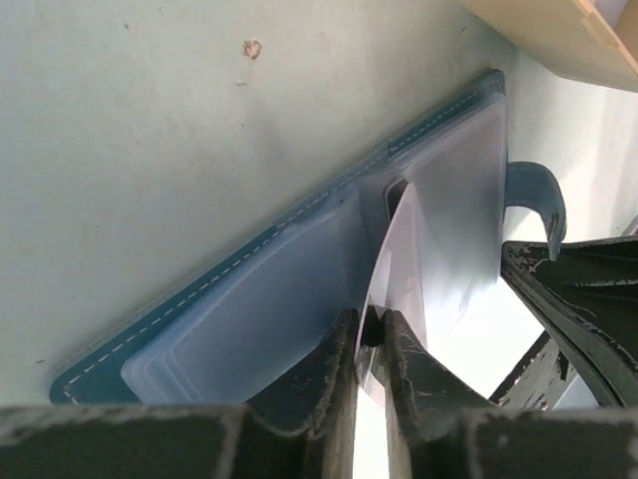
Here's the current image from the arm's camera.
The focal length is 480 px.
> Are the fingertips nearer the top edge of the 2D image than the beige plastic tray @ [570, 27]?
No.
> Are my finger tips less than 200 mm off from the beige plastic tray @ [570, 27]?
Yes.
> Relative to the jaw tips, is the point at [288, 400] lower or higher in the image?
Lower.
